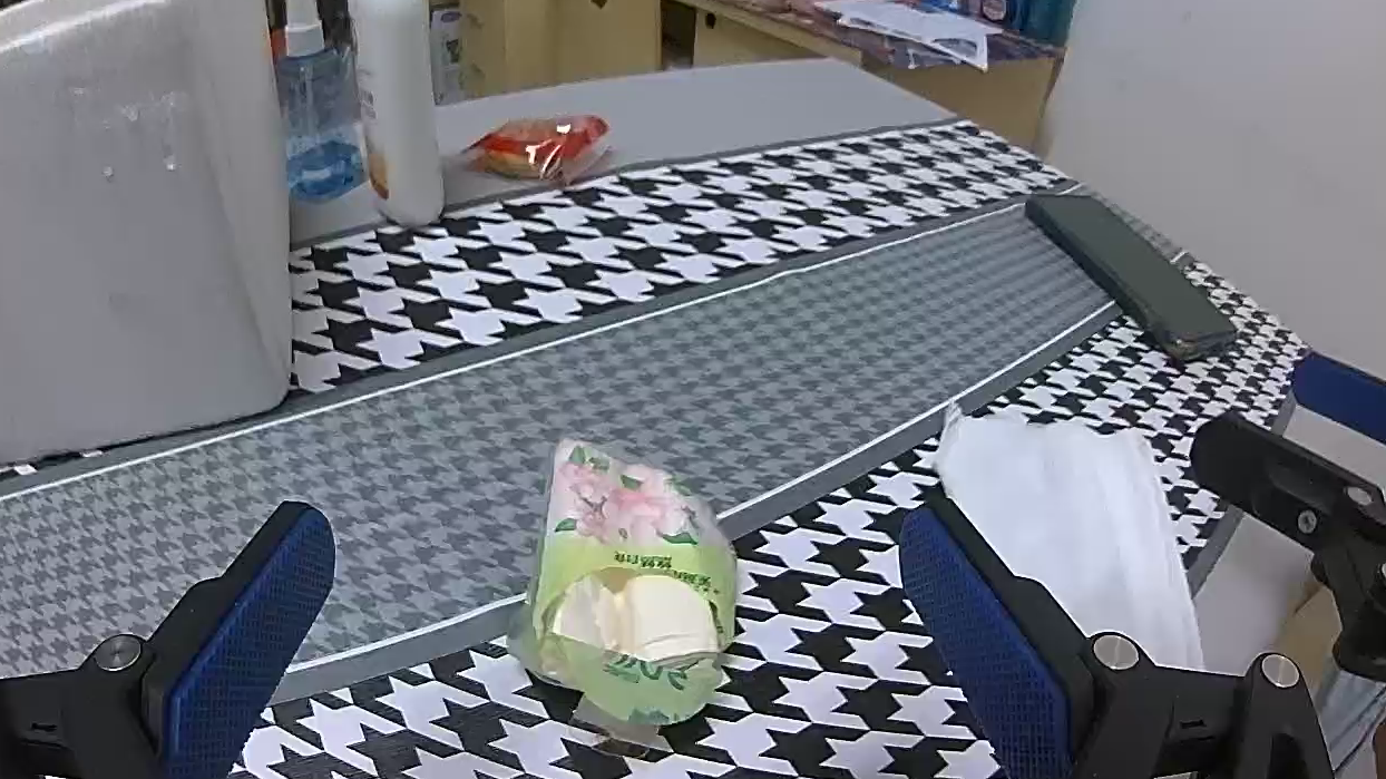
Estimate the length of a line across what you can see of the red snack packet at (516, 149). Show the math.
Real span ≈ 8.3 cm
Edges: (468, 149), (605, 149)
Apparent span = 605 − 468 = 137 px
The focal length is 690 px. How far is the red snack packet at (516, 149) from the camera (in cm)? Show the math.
Distance from the camera = focal length × real span ÷ apparent span = 690 × 8.3 ÷ 137 = 41.8 cm
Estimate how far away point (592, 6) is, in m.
1.19
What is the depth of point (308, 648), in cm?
16.7
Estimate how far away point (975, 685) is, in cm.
7.6
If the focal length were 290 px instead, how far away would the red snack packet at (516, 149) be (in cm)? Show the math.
Distance from the camera = focal length × real span ÷ apparent span = 290 × 8.3 ÷ 137 = 17.6 cm
